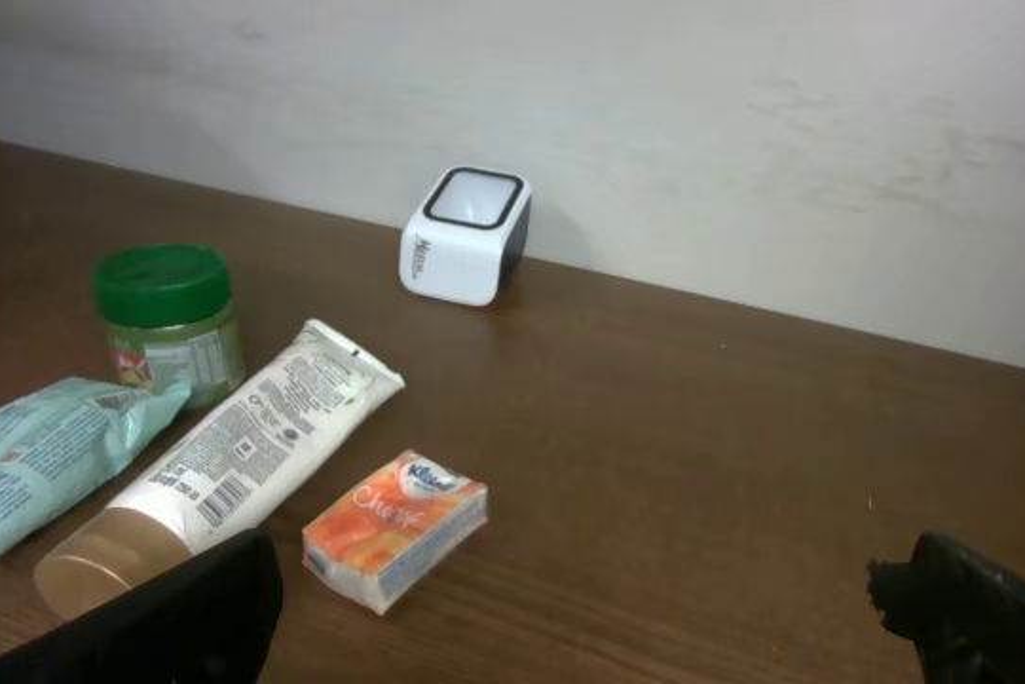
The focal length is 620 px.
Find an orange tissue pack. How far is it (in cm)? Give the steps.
Location: (393, 525)
Endpoints: (328, 584), (453, 473)
Apparent span = sqrt((453 - 328)**2 + (584 - 473)**2) = 167 px
True span ~ 7.6 cm
Depth = focal length * true span / apparent span = 620 * 7.6 / 167 = 28.2 cm
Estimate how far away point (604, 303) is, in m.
0.58
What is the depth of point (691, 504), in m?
0.36
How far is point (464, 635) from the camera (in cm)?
26.8
